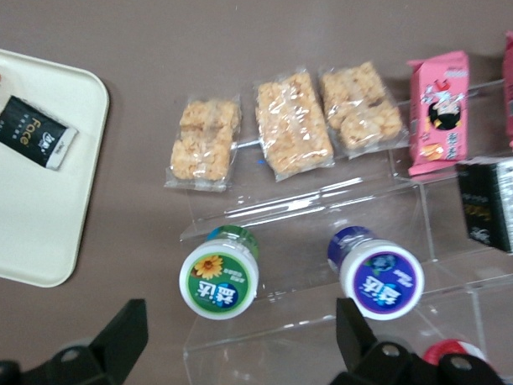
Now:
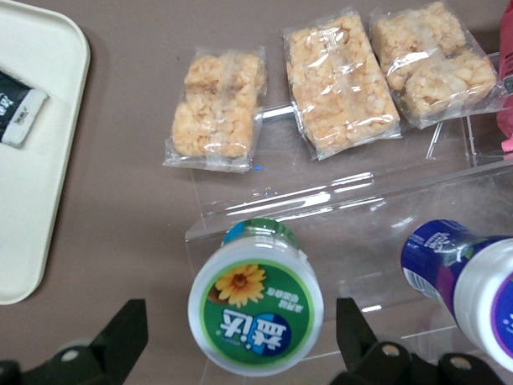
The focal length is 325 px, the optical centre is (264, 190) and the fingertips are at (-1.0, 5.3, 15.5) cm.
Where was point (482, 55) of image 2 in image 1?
[394, 106]
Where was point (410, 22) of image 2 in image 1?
[346, 78]
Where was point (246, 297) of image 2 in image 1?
[212, 273]
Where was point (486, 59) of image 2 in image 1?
[396, 109]
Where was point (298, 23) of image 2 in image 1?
[264, 76]
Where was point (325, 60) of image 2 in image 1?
[282, 107]
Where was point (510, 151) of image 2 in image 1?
[414, 175]
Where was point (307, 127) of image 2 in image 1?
[269, 157]
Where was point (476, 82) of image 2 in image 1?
[387, 126]
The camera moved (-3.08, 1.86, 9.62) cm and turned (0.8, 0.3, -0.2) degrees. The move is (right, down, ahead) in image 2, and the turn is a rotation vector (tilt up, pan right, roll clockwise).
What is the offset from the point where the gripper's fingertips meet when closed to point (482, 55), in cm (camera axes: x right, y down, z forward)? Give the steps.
Match in image 1: (394, 106)
Lens distortion: small
Corrected for the turn = (394, 106) rotated by (-0.8, -0.3, 0.2) degrees = (392, 111)
Disparity in x = 392 - 482 = -90 px
Pixels from centre = 392 - 264 = 128 px
Depth = (focal length × move right - pixels from centre × move ahead) / disparity = (325 × (-3.08) - 128 × 9.62) / (-90) = (-1001 - 1231.36) / (-90) = -2232.36 / (-90) = 24.8 cm
Right of the camera ≈ 16.8 cm
Down from the camera ≈ -10.4 cm
From the fingertips = (right, down, depth) - fingertips = (16.8, -10.4, 24.8) - (-1.0, 5.3, 15.5) = (17.8, -15.7, 9.3) cm
Would the fingertips close on that exact spot? no
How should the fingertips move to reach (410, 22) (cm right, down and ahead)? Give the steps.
Match in image 1: (346, 78)
Lens distortion: small
Corrected for the turn = (346, 78) rotated by (-0.8, -0.3, 0.2) degrees = (344, 83)
Disparity in x = 344 - 410 = -66 px
Pixels from centre = 344 - 264 = 80 px
Depth = (focal length × move right - pixels from centre × move ahead) / disparity = (325 × (-3.08) - 80 × 9.62) / (-66) = (-1001 - 769.6) / (-66) = -1770.6 / (-66) = 26.8 cm
Right of the camera ≈ 12.2 cm
Down from the camera ≈ -14.1 cm
From the fingertips = (right, down, depth) - fingertips = (12.2, -14.1, 26.8) - (-1.0, 5.3, 15.5) = (13.2, -19.4, 11.3) cm
Would the fingertips close on that exact spot? no
